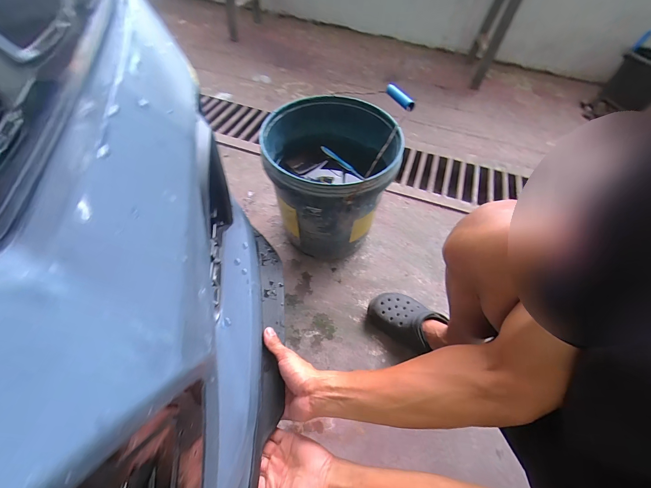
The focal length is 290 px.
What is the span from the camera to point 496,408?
11.88 inches

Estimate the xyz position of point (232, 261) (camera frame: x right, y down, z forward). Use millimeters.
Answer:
(-172, 32, 527)

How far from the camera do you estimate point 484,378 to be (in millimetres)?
313

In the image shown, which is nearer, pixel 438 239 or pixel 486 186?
pixel 438 239

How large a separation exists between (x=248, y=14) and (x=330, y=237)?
214.5 centimetres

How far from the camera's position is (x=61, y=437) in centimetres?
9.5

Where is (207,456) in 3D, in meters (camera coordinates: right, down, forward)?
(-0.088, 0.159, 0.214)

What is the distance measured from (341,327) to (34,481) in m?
0.66

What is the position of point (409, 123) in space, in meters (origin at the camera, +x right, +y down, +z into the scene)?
(0.363, -0.518, 1.229)

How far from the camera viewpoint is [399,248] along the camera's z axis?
0.86 meters

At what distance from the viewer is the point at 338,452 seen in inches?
22.97

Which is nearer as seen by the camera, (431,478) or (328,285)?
(431,478)

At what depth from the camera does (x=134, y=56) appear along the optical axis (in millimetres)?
240

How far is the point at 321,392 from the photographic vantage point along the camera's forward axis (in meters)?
0.41

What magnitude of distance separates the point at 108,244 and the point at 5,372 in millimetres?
80

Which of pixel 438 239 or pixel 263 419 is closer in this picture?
pixel 263 419

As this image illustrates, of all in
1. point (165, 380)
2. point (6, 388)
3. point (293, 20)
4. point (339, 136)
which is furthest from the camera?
point (293, 20)

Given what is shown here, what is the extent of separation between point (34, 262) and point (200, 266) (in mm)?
102

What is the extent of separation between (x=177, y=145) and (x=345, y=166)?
568 mm

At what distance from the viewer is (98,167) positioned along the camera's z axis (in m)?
0.17

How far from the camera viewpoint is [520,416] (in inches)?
11.56

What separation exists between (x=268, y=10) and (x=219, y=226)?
83.09 inches

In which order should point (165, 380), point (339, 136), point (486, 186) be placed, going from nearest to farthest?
1. point (165, 380)
2. point (339, 136)
3. point (486, 186)
